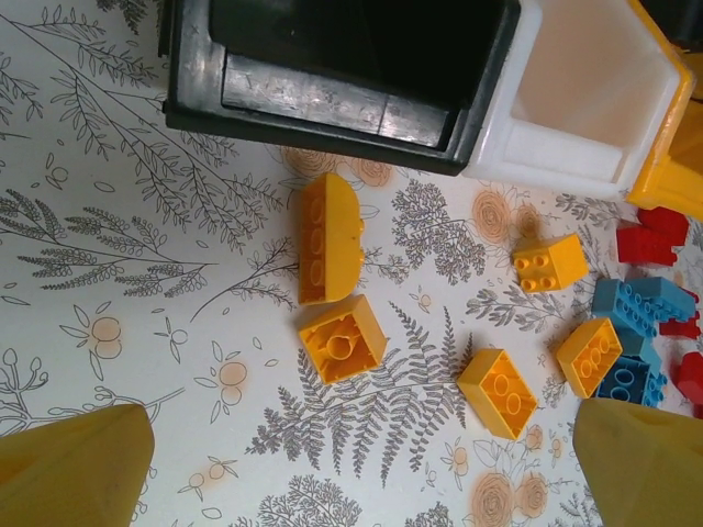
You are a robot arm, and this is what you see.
> I need the width of the orange lego located at column 491, row 383. Report lengths in metres. Leave out the unit.
0.036
> Okay, and how long is the orange lego located at column 491, row 383 in metres? Leave out the unit.
0.053
> Depth estimate for the orange lego located at column 491, row 383, please. Report lengths in metres. Leave out the unit.
0.263
